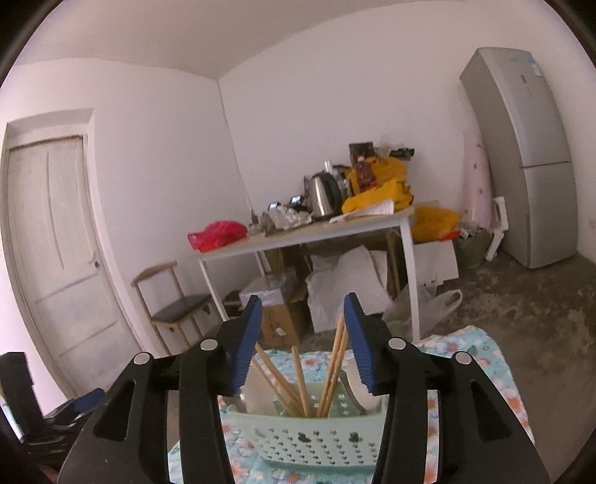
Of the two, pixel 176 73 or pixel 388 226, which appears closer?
pixel 388 226

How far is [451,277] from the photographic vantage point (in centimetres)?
133.2

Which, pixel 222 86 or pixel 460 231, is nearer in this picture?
pixel 460 231

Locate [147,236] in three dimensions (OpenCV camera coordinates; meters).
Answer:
(-1.165, -0.058, 1.409)

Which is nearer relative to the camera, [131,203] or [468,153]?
[131,203]

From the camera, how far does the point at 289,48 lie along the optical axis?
1.765 m

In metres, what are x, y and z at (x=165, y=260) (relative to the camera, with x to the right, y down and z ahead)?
(-1.064, 0.117, 1.527)

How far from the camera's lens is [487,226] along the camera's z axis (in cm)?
141.2

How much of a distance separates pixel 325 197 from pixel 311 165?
48.43 inches

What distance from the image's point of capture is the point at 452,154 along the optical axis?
155.3 cm

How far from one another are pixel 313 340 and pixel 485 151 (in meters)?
2.009

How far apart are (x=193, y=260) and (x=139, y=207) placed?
0.643m

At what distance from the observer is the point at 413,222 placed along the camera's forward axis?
5.641 ft

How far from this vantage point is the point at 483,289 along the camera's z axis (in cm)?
115.6

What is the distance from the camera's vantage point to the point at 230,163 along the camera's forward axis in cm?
234.9

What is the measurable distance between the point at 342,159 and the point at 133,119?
1906 millimetres

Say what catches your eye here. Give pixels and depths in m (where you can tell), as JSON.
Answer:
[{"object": "wooden chopsticks", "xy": [298, 376]}, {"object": "mint-green perforated plastic utensil basket", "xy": [317, 439], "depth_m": 0.182}]

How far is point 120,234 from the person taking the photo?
1214 millimetres
